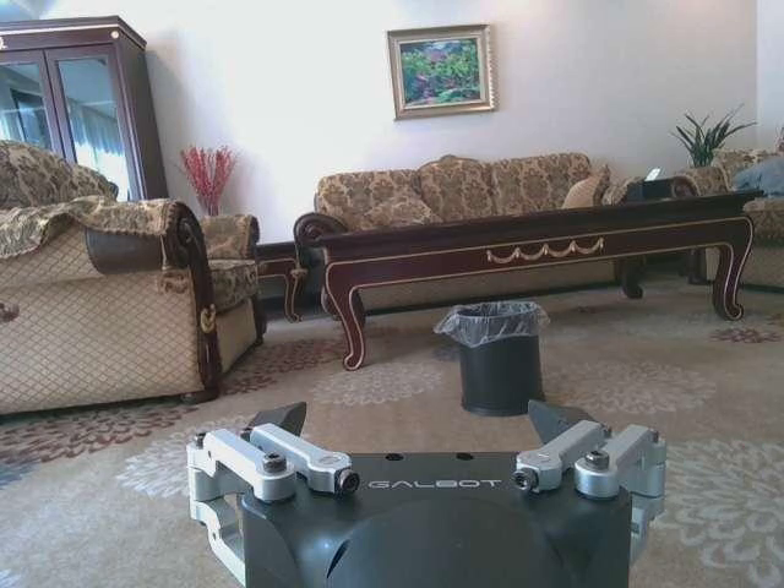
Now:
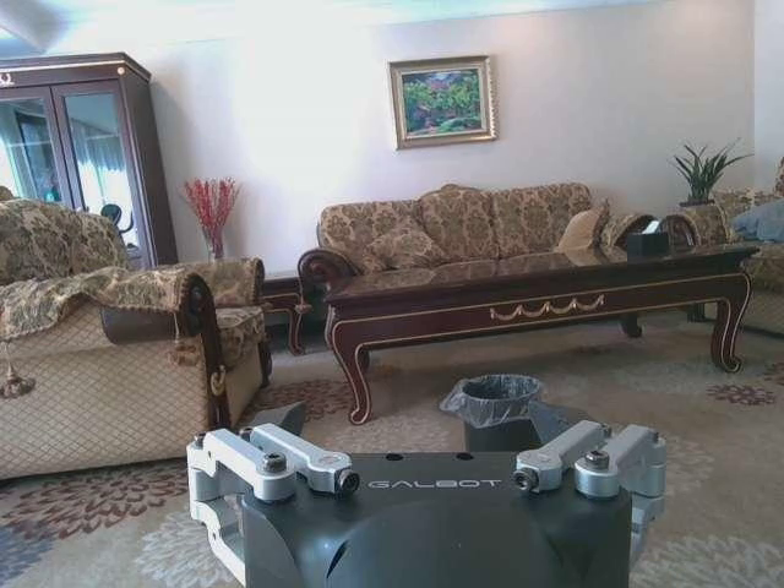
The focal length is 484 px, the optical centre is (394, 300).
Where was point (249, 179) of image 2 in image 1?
[246, 151]
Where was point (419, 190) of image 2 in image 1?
[418, 161]
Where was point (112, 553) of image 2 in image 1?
[94, 471]
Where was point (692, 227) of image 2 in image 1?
[694, 187]
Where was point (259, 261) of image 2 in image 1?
[253, 218]
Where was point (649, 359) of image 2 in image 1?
[650, 313]
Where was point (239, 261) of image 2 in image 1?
[233, 217]
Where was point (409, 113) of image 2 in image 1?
[408, 83]
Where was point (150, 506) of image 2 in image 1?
[135, 436]
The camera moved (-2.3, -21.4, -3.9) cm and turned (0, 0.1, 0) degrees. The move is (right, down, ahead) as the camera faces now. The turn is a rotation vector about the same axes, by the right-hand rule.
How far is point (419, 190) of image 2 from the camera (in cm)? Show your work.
Same point in image 1: (418, 161)
Lens distortion: small
Corrected for the turn = (418, 161) rotated by (0, -0.1, 0) degrees = (417, 161)
Disparity in y = 161 − 190 = -29 px
Pixels from centre = 161 − 300 = -139 px
Depth = (focal length × move down − pixels from centre × move ahead) / disparity = (484 × (-21.4) − (-139) × (-3.9)) / (-29) = (-10357.6 − 542.1) / (-29) = -10899.7 / (-29) = 375.9 cm
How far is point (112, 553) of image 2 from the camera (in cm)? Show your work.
Same point in image 1: (94, 471)
Lens distortion: small
Corrected for the turn = (94, 471) rotated by (0, -0.1, 0) degrees = (93, 471)
Disparity in y = 471 − 553 = -82 px
Pixels from centre = 471 − 300 = 171 px
Depth = (focal length × move down − pixels from centre × move ahead) / disparity = (484 × (-21.4) − 171 × (-3.9)) / (-82) = (-10357.6 − (-666.9)) / (-82) = -9690.7 / (-82) = 118.2 cm
